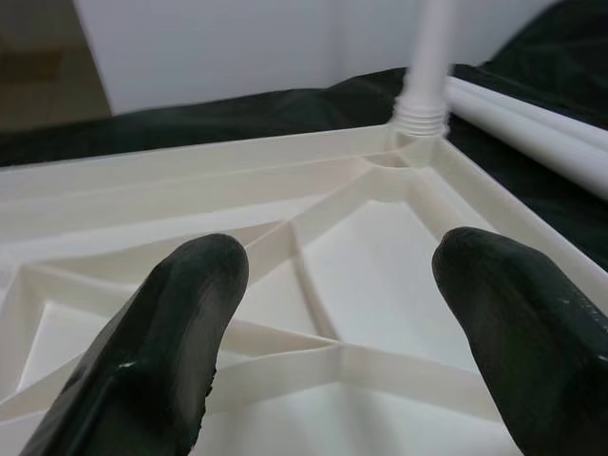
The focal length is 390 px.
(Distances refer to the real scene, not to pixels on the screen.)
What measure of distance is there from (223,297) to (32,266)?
0.696 ft

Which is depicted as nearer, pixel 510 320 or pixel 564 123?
pixel 510 320

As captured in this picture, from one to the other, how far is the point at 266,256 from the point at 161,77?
33.2cm

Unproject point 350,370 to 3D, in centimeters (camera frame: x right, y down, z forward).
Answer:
(2.0, 6.7, 18.2)

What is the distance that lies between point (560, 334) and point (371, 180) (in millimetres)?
244

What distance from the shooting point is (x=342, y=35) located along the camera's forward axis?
50.6cm

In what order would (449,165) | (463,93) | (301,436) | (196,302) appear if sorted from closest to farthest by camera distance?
1. (196,302)
2. (301,436)
3. (449,165)
4. (463,93)

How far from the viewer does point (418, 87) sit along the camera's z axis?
0.322 meters

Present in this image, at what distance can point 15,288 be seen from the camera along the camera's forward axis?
0.742 ft

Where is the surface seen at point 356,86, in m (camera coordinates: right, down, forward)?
(0.068, -0.195, 0.536)

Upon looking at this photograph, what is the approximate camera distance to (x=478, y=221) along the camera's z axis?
263 mm

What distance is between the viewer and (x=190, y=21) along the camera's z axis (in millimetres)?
439

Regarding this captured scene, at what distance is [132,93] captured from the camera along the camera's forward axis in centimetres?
45.9

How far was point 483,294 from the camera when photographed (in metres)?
0.078

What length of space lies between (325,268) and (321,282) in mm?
13

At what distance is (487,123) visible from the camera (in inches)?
15.35

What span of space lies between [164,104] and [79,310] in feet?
1.081

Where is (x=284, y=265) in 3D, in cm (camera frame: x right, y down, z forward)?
(-1.4, 2.3, 23.7)

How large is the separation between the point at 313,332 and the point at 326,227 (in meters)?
0.087

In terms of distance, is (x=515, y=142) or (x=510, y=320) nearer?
(x=510, y=320)

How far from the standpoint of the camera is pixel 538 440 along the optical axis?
0.213 feet

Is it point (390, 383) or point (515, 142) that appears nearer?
point (390, 383)

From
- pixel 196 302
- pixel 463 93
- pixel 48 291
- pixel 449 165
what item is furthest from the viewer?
pixel 463 93
